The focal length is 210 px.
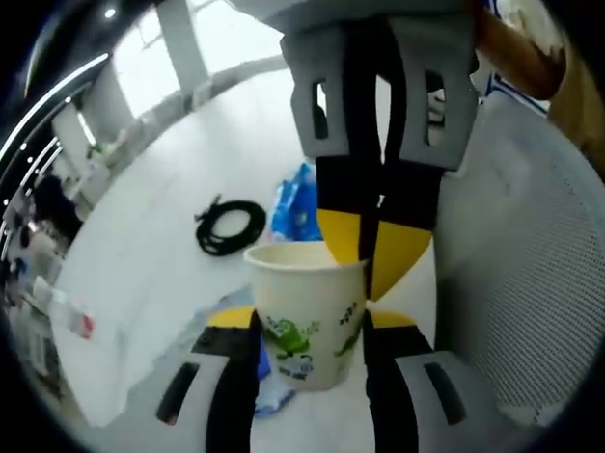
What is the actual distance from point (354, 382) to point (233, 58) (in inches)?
114.48

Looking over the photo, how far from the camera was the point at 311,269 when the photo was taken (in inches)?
3.07

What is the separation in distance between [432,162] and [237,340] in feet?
0.327

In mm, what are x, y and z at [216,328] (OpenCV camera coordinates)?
(-40, 47, 80)

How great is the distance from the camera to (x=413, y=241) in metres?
0.067

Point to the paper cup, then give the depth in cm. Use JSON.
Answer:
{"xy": [309, 319], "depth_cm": 8.2}

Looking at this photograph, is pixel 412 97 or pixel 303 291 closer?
pixel 412 97

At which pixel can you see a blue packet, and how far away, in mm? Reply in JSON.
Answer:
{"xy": [296, 203], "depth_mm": 254}

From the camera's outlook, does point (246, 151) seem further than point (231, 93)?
No

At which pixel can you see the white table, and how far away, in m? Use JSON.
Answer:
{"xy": [166, 276], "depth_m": 0.259}

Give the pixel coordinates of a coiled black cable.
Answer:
(229, 226)

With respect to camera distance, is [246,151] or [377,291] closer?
[377,291]

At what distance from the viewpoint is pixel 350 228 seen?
0.083 meters

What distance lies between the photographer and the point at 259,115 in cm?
61.6

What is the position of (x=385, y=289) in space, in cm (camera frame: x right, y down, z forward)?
(3.7, 2.9, 8.5)

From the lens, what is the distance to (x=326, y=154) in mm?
78

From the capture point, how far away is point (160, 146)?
0.739 meters

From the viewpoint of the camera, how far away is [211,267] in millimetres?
255

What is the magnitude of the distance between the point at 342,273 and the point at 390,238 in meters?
0.023

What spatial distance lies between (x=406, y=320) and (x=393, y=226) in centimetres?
5.2

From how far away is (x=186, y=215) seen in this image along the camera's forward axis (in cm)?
34.0
